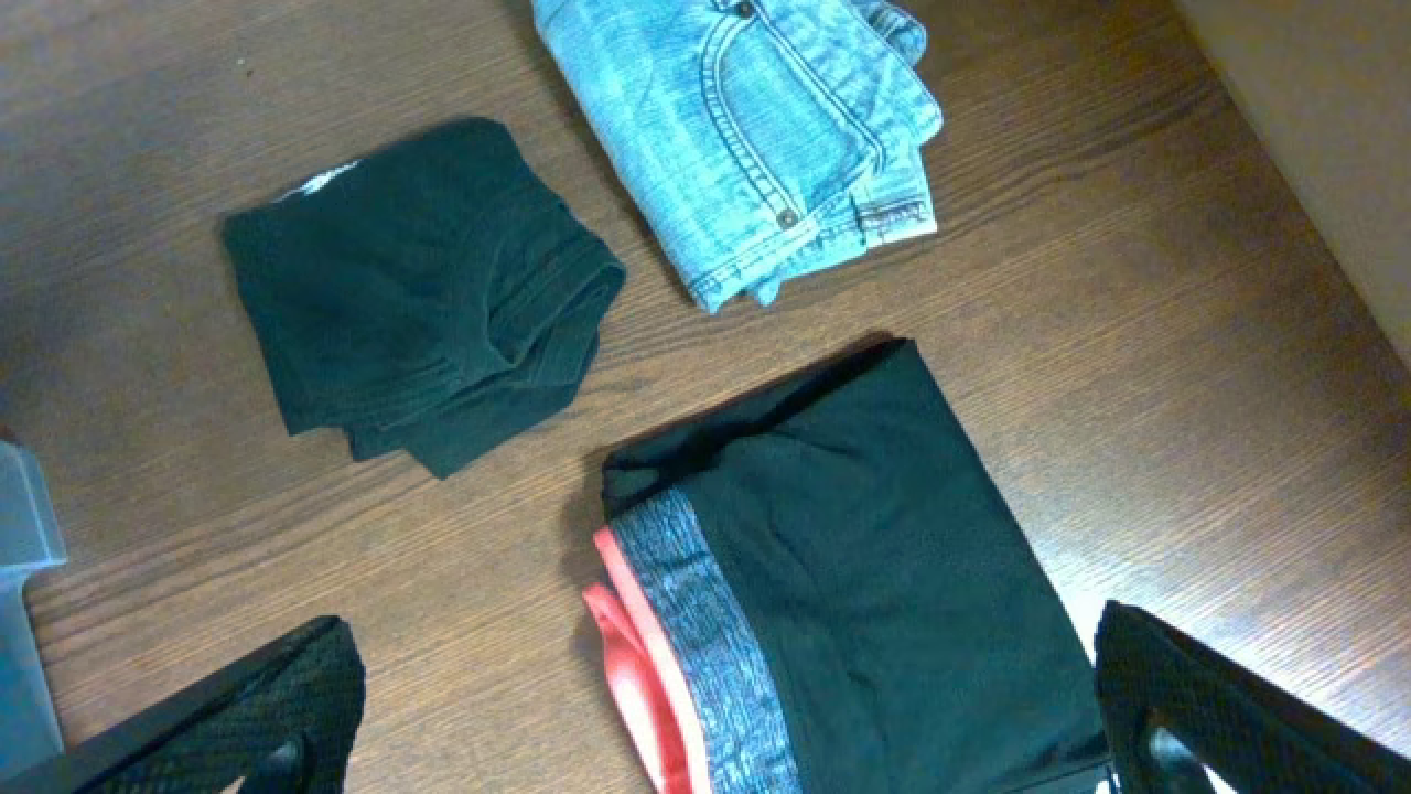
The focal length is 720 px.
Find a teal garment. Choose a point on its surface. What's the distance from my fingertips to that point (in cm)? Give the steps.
Where the fingertips would meet: at (697, 657), depth ≈ 9.5 cm
Teal garment: at (428, 279), depth ≈ 33.6 cm
Forward = object depth - fingertip depth = 33.6 - 9.5 = 24.1 cm
Right of the fingertips ≈ -12.7 cm
Down from the fingertips ≈ -8.9 cm
Total distance = √(forward² + right² + down²) = √(24.1² + (-12.7)² + (-8.9)²) = 28.7 cm
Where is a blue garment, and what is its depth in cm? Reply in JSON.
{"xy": [761, 109], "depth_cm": 35.0}
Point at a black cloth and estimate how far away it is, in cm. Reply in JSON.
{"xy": [869, 548], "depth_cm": 33.5}
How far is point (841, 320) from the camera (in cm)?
37.5
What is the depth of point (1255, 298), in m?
0.39
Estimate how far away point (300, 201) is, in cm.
34.2
